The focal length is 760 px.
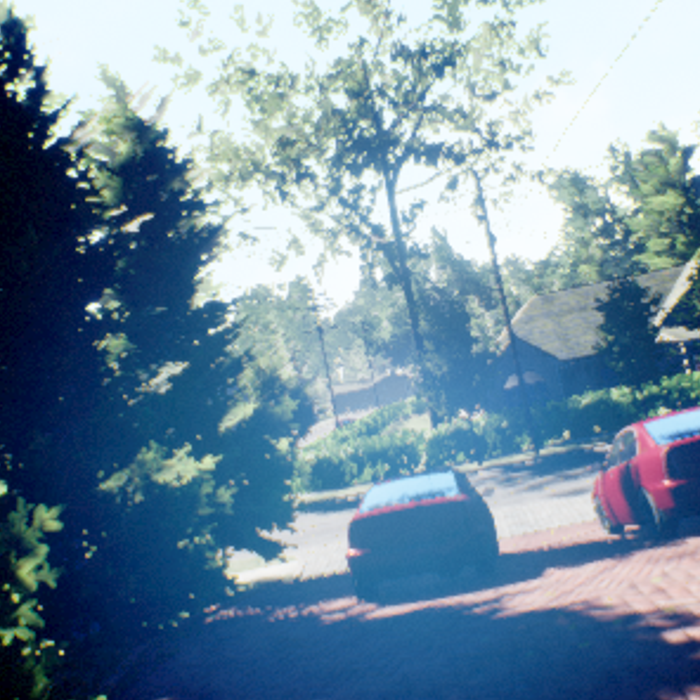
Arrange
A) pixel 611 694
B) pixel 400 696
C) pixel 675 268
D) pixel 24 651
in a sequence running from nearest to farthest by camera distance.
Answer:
1. pixel 611 694
2. pixel 400 696
3. pixel 24 651
4. pixel 675 268

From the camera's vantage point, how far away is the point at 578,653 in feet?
19.8

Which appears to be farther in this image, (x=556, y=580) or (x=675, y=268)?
(x=675, y=268)

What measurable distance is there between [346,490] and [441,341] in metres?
7.44

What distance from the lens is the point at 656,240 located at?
248ft

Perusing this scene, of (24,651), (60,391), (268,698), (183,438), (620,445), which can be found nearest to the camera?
(268,698)

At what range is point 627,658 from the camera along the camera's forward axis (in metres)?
5.73

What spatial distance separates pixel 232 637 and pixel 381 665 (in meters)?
3.86

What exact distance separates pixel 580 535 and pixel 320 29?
75.5ft

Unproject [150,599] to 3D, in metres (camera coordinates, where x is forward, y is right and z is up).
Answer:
(12.72, -3.14, -3.94)

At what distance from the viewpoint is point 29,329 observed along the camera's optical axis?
38.1 feet

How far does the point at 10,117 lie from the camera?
11.6 meters

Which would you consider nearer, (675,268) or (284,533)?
(284,533)

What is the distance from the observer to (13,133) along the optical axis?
37.1 ft

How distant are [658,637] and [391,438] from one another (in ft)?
92.5

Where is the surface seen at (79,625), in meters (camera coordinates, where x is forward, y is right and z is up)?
(11.57, -3.85, -3.93)

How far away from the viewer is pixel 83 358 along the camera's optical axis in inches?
462

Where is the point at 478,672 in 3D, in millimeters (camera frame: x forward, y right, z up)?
(6165, 1049, -2558)

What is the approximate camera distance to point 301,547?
73.6 feet

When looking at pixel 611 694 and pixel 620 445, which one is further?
pixel 620 445

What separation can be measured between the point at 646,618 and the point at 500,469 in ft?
77.1

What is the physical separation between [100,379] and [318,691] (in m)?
6.77

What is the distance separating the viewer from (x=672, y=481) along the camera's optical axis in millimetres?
9139
